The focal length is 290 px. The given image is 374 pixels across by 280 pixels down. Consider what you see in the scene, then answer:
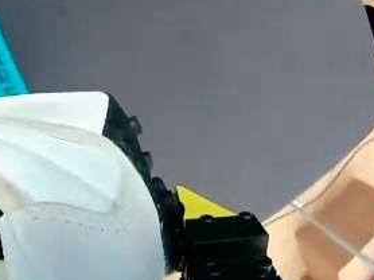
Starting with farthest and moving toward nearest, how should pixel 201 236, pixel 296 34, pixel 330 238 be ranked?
1. pixel 330 238
2. pixel 296 34
3. pixel 201 236

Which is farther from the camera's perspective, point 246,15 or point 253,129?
point 253,129

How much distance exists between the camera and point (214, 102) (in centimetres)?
42.8

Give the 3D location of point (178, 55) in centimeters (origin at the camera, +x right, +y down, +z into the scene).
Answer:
(-1.1, -11.8, 39.0)

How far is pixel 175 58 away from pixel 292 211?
60.33 inches

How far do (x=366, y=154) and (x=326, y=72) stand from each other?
5.404 ft

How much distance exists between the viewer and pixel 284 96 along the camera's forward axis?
1.534 ft

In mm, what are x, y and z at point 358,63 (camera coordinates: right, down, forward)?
(371, -138, 513)

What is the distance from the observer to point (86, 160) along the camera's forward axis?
7.7 centimetres

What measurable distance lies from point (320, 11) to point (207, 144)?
1.054ft

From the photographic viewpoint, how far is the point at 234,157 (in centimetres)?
46.8

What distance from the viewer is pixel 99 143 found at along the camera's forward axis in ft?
0.29

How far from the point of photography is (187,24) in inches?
14.99

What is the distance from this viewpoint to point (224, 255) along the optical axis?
81mm

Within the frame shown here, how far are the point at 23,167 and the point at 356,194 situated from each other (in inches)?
80.96

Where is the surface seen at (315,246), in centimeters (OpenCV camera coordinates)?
(81.0, 70.5, 158.5)

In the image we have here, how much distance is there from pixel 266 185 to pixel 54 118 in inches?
18.18

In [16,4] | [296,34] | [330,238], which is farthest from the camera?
[330,238]

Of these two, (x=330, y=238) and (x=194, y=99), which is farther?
(x=330, y=238)

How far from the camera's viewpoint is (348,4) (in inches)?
18.39

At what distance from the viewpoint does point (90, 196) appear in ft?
0.23

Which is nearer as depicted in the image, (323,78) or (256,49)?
(256,49)
